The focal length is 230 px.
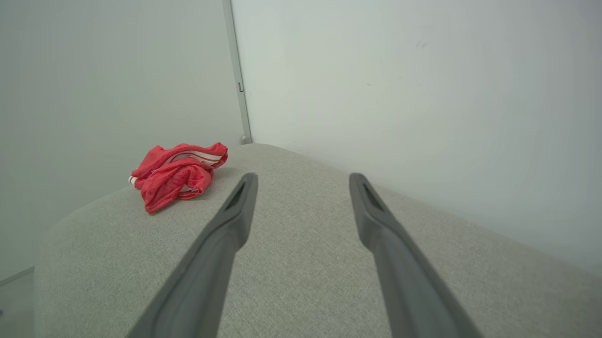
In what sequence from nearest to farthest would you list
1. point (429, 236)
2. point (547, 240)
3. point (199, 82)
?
point (429, 236)
point (547, 240)
point (199, 82)

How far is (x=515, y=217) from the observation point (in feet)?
1.442

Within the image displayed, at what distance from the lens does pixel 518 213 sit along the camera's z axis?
0.435 m

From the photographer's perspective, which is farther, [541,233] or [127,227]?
[541,233]

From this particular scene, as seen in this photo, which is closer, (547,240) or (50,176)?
(547,240)

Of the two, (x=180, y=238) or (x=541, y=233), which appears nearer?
(x=180, y=238)

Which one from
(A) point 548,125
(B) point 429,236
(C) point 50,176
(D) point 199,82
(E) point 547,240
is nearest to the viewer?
(B) point 429,236

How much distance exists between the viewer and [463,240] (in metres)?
0.318

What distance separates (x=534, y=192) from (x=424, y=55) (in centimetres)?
33.3

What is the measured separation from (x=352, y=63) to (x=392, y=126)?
0.187 metres

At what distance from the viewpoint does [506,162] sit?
1.387 feet

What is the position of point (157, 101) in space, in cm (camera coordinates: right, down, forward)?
(-45.8, -20.8, 72.8)

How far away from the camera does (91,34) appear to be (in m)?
0.566

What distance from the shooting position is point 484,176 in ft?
1.496

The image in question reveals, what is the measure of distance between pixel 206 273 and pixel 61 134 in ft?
2.667

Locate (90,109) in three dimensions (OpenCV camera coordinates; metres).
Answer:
(-0.582, -0.158, 0.613)

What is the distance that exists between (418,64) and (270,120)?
54.7 centimetres

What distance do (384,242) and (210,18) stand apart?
92.2 centimetres

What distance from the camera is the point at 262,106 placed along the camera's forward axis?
88.7 cm

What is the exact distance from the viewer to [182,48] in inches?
28.60

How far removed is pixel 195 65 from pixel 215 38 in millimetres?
119

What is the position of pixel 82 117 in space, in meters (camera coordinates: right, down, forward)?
(-0.598, -0.135, 0.605)

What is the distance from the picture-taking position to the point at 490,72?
0.396 meters
